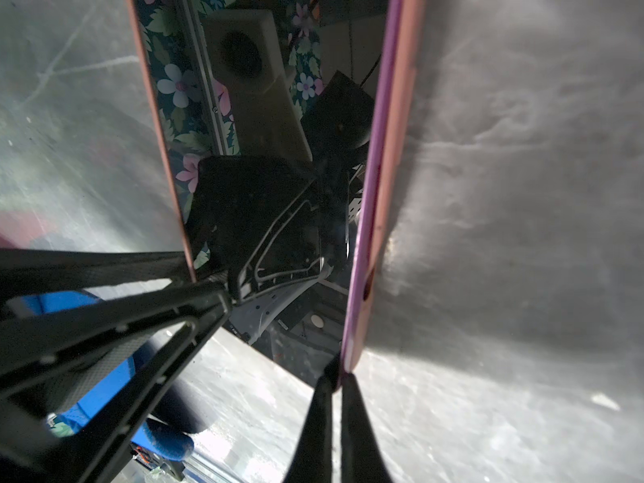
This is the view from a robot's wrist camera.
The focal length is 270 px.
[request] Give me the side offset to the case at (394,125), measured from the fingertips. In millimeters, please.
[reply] Right: 15 mm
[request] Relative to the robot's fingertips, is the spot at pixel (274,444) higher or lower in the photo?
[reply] Lower
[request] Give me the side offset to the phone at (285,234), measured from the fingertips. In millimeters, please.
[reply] Left: 14 mm
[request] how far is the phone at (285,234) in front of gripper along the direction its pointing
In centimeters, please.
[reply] 1.7 cm
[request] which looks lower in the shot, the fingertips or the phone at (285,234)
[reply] The fingertips
